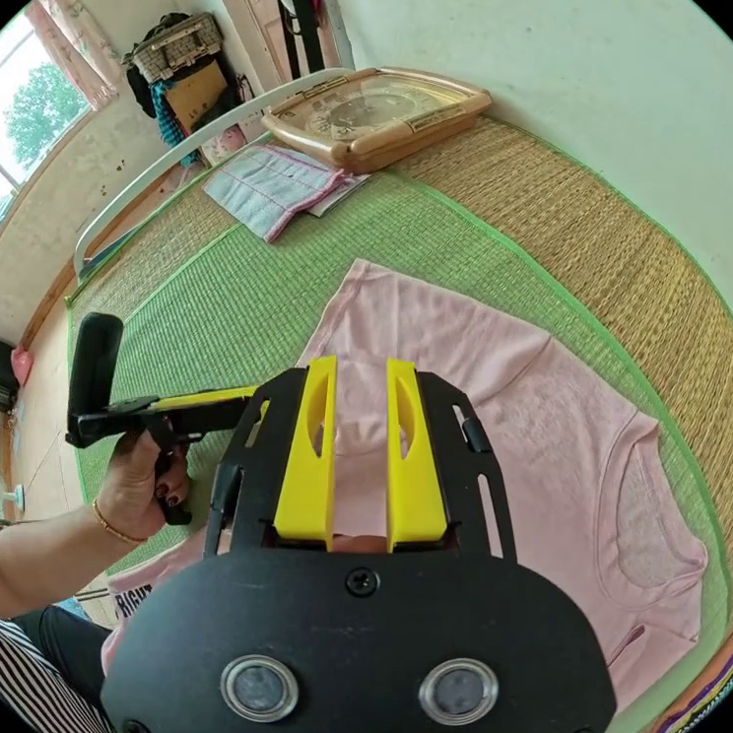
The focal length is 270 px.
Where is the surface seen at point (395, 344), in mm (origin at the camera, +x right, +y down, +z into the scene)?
(26, -20, 247)

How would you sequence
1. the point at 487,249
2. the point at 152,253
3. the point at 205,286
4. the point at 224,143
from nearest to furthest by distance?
the point at 487,249 < the point at 205,286 < the point at 152,253 < the point at 224,143

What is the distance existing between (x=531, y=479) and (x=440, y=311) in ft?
0.545

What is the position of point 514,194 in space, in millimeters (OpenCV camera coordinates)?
(190, -219, 283)

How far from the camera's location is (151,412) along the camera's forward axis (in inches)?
6.46

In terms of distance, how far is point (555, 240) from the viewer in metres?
0.253

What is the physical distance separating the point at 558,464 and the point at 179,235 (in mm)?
606

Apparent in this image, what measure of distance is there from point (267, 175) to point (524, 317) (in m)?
0.428

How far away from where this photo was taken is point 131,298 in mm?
356

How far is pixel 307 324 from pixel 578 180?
1.423 feet

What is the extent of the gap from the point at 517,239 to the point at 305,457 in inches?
12.23

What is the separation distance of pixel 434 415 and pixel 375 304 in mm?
192

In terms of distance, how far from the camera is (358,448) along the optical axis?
21.9 cm

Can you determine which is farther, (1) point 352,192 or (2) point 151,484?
(1) point 352,192

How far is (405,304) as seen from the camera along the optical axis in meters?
0.259

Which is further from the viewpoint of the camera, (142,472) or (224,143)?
(224,143)

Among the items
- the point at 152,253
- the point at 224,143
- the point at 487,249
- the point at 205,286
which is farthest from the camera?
the point at 224,143

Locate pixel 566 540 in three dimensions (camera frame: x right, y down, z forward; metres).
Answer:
(0.167, 0.143, 0.165)

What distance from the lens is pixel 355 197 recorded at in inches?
12.82

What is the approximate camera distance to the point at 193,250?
35.9 cm

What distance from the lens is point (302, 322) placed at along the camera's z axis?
0.277 metres

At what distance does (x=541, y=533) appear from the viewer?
6.78 inches

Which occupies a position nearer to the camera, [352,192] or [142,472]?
[142,472]
